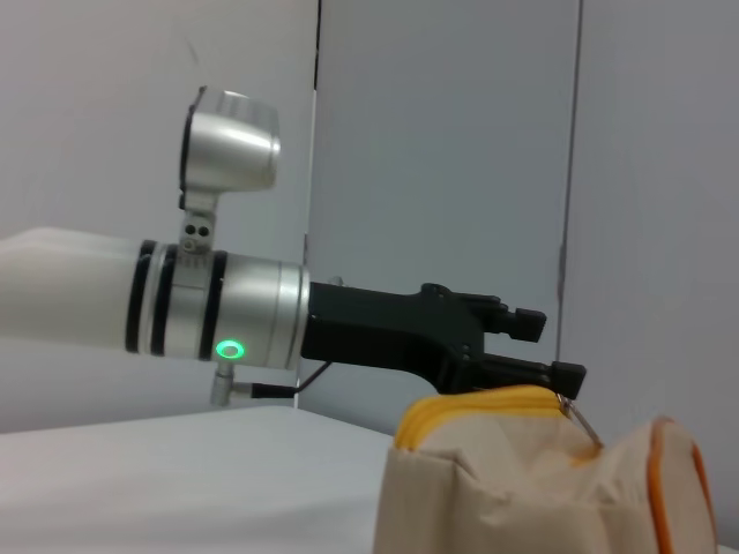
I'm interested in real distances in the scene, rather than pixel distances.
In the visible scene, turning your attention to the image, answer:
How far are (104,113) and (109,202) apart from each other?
0.093 meters

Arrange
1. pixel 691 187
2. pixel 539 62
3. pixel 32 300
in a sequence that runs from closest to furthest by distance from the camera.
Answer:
1. pixel 32 300
2. pixel 691 187
3. pixel 539 62

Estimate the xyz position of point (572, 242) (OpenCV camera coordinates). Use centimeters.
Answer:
(17.4, -3.2, 62.6)

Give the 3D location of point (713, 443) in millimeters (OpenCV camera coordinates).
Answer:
(256, 126, 538)

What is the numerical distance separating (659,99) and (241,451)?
1.566 ft

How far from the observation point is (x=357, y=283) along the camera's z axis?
2.751 feet

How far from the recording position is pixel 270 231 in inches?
34.71

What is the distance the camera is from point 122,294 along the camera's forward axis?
0.339m

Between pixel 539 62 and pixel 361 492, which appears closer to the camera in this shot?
pixel 361 492

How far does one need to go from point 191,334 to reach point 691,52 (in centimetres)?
44.3

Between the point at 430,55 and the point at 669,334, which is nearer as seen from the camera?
the point at 669,334

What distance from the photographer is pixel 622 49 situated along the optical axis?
1.950ft

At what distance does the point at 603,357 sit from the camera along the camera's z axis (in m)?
0.603

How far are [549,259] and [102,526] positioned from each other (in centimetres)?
42.2

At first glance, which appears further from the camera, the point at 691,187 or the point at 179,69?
the point at 179,69

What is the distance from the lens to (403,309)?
15.67 inches

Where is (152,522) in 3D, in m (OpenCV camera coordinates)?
(-0.148, 0.161, 0.466)

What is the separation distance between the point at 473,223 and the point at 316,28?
376 mm

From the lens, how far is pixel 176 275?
1.146ft

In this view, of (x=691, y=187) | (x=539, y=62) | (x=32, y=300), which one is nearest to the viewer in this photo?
(x=32, y=300)

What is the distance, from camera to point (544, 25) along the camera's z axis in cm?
65.1

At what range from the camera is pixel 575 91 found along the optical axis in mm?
627

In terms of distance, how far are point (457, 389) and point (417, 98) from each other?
1.530 feet
